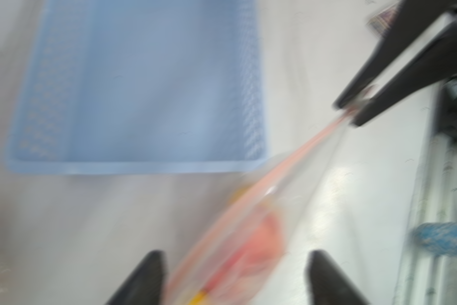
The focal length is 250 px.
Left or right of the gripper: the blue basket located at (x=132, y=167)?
left

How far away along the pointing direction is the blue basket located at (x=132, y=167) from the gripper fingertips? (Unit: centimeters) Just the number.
13.5

